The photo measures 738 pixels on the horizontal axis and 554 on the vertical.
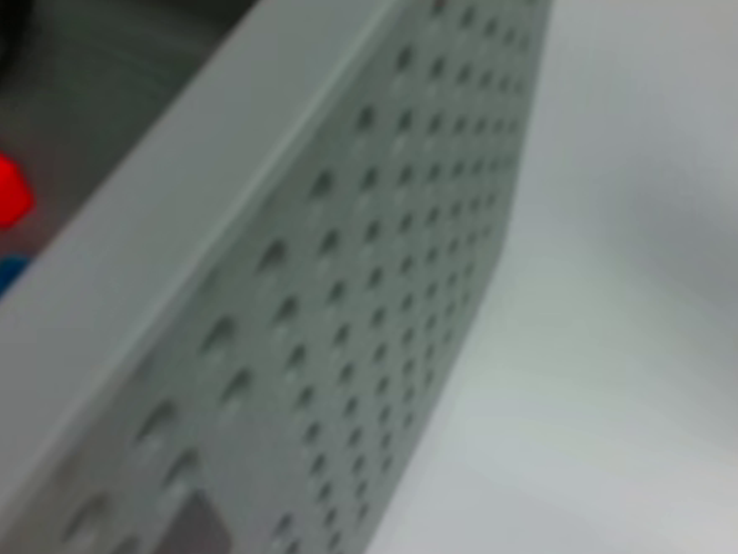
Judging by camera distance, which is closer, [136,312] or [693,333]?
[136,312]

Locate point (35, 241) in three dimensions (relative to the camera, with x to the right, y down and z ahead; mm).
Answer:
(-85, -9, 265)

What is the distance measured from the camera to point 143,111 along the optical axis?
288 millimetres

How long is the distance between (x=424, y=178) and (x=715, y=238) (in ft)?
0.462

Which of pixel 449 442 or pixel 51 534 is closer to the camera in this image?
pixel 51 534

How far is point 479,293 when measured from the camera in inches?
9.23

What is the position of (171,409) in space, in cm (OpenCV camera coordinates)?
(-1.8, 1.2, 9.4)

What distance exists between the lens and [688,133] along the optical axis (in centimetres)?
28.2

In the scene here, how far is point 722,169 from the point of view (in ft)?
0.901

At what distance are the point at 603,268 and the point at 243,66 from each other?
189 mm

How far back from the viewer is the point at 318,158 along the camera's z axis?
4.12 inches

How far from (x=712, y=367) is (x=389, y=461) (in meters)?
0.091

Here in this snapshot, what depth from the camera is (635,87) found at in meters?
0.292

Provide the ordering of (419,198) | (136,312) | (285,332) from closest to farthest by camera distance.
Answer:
(136,312)
(285,332)
(419,198)

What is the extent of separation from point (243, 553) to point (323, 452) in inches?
0.89

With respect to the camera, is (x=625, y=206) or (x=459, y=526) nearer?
(x=459, y=526)

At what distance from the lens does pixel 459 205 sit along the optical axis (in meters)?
0.175

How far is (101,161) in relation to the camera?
279mm

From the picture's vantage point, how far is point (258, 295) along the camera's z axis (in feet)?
0.341

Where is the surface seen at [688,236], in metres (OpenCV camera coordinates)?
(0.083, -0.010, 0.262)

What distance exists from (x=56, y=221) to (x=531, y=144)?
0.128 m

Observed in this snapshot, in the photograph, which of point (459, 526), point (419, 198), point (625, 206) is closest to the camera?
point (419, 198)
